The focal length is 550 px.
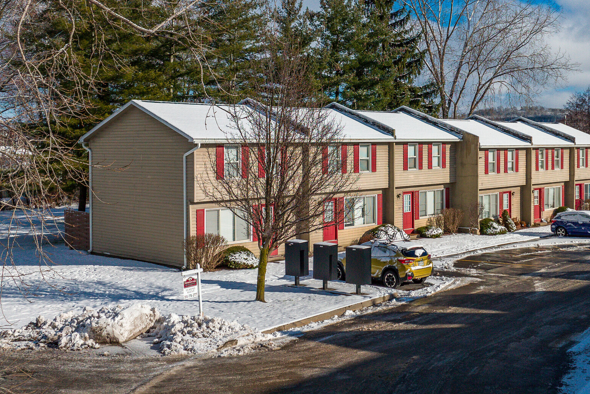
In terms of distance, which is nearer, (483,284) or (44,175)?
(44,175)

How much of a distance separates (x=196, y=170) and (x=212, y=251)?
3.36 meters

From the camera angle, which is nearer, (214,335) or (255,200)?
(214,335)

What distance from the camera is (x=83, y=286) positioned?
19.8 meters

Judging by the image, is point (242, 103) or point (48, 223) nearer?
point (48, 223)

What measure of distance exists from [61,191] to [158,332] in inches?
337

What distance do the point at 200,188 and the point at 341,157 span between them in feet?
21.0

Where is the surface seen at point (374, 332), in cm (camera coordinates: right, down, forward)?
(208, 352, 1438)

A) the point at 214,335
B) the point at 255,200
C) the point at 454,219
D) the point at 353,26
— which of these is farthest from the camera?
the point at 353,26

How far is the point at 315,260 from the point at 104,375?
8988 mm

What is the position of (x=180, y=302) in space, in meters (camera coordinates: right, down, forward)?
(-3.53, 3.26, 17.43)

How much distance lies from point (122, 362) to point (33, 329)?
3.56 meters

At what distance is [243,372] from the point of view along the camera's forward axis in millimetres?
11596

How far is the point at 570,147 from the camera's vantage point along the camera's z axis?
139 feet

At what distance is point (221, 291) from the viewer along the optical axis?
18.8 m

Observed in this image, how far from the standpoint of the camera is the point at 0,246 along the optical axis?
30.4 m

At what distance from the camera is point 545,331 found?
14229 millimetres

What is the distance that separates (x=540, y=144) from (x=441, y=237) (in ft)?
42.9

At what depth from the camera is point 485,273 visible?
22.3 m

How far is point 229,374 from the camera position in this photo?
1150 cm

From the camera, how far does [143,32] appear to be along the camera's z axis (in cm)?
709

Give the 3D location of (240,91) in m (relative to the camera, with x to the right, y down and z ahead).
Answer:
(-3.77, -7.35, 38.34)

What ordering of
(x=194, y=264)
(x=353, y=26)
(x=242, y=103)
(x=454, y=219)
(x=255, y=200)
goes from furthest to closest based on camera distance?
(x=353, y=26) → (x=454, y=219) → (x=242, y=103) → (x=194, y=264) → (x=255, y=200)
